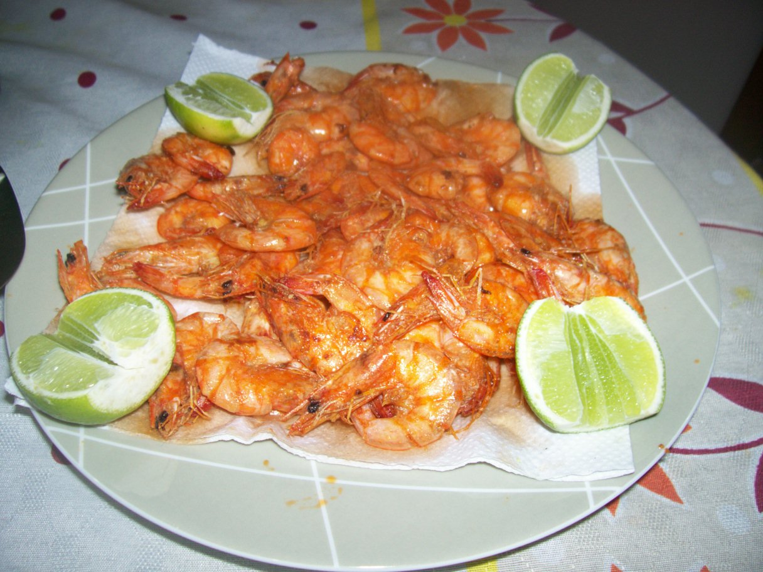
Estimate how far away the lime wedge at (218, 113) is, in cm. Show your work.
Endpoints: (164, 88), (267, 122)
True size ~ 5.1 cm
Apparent size = sqrt((267 - 164)**2 + (122 - 88)**2) = 108 px
Focal length ~ 750 px
Distance = focal length * true size / apparent size = 750 * 5.1 / 108 = 35.4 cm
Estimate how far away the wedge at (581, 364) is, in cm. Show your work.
Endpoints: (515, 364), (664, 364)
True size ~ 5.0 cm
Apparent size = 664 - 515 = 149 px
Distance = focal length * true size / apparent size = 750 * 5.0 / 149 = 25.2 cm
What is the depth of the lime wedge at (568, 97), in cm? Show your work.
Endpoints: (562, 53), (562, 154)
True size ~ 4.7 cm
Apparent size = 154 - 53 = 101 px
Distance = focal length * true size / apparent size = 750 * 4.7 / 101 = 34.9 cm
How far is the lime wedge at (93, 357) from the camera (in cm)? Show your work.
Endpoints: (11, 357), (173, 357)
True size ~ 5.4 cm
Apparent size = 173 - 11 = 162 px
Distance = focal length * true size / apparent size = 750 * 5.4 / 162 = 25.0 cm
